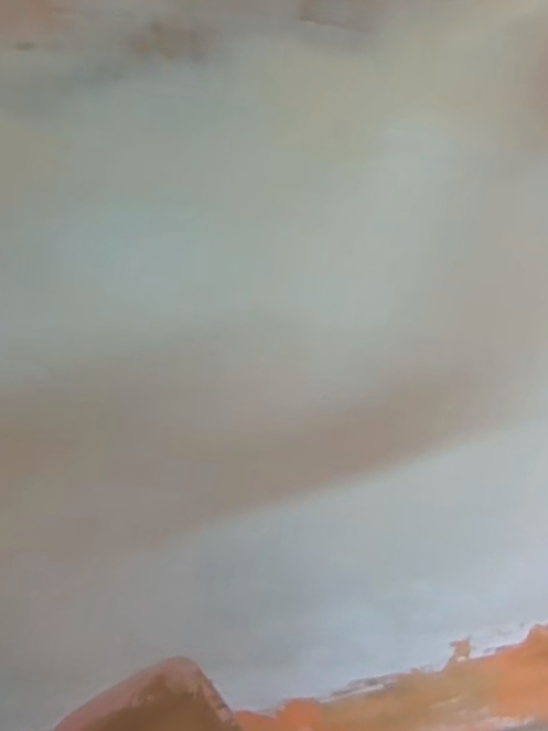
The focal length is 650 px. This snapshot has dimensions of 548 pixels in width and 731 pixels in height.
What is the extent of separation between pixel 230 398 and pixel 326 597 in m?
0.453

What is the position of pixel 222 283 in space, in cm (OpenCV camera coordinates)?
(-4.3, -6.9, 59.3)

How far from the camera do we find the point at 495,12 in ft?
1.159

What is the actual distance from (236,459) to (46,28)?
1.510 ft

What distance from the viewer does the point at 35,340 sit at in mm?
611

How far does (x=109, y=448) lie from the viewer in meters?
0.688

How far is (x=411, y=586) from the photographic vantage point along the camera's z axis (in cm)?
99.9

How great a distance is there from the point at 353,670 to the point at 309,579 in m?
0.330

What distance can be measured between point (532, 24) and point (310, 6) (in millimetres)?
121

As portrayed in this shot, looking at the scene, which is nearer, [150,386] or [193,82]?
[193,82]

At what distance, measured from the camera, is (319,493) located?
771mm

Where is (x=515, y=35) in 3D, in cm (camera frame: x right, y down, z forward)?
(13.2, -17.8, 36.3)

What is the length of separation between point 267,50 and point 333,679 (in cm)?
107.9

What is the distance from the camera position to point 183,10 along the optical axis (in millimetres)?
343

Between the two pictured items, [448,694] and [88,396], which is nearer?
[88,396]

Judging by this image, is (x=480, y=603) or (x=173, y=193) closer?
(x=173, y=193)

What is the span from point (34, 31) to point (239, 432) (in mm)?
427

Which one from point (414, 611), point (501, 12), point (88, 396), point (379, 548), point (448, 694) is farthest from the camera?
point (448, 694)

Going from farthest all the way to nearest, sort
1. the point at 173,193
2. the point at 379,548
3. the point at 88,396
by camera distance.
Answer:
the point at 379,548 > the point at 88,396 > the point at 173,193

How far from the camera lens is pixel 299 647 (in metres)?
1.032

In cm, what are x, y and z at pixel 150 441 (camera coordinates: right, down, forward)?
(-12.6, 8.2, 69.3)

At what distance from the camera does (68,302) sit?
59.8 cm

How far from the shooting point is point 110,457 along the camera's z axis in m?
0.692
